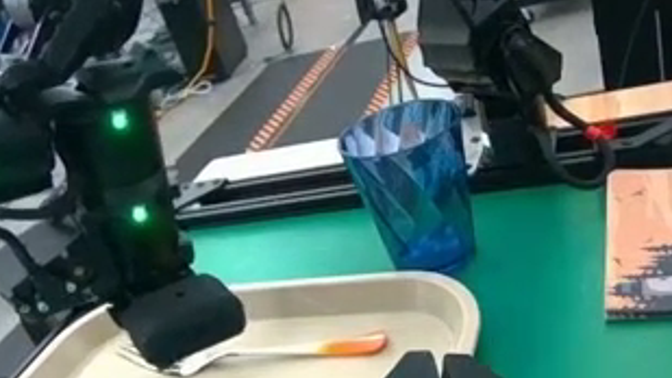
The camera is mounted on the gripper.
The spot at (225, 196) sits 0.763 meters from the camera.
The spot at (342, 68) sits 4.122 meters from the camera.
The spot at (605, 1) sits 0.893 meters from the camera.
